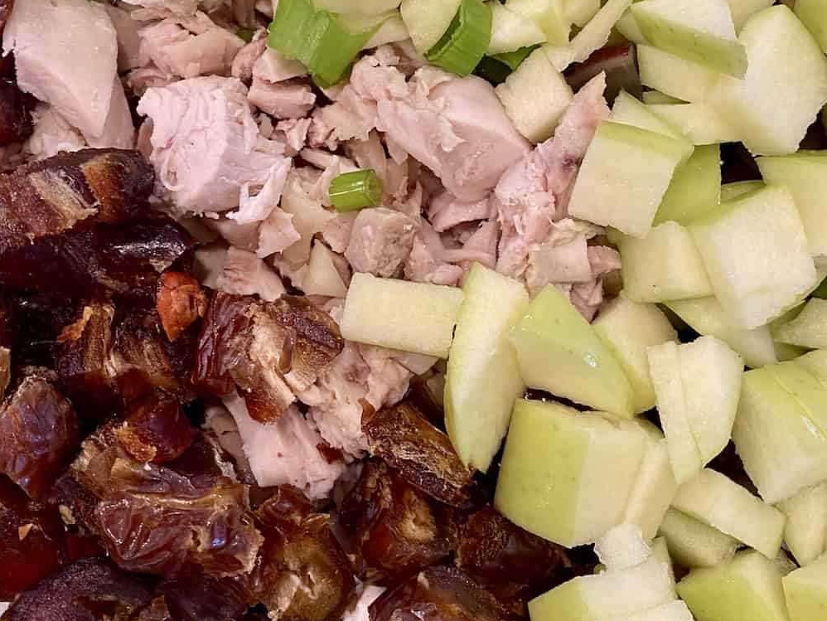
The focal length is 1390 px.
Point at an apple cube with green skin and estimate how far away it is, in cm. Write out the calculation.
Location: (484, 365)
Edge pixels: (473, 466), (492, 272)
Size in pixels = √((492 - 473)² + (466 - 272)²) = 195 px
True size ≈ 2.6 cm
Distance from the camera = focal length · true size / size in pixels = 1390 · 2.6 / 195 = 18.5 cm
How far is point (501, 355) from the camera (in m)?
0.184
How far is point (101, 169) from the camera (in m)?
0.187
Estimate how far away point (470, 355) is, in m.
0.184
